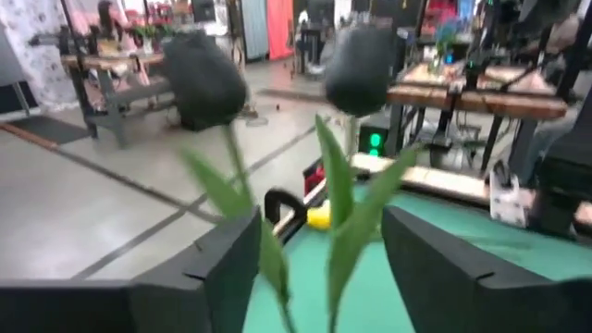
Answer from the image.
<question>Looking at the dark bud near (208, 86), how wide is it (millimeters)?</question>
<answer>About 32 mm.</answer>
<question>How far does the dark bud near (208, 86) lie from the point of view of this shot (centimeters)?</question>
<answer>Approximately 13.2 cm.</answer>
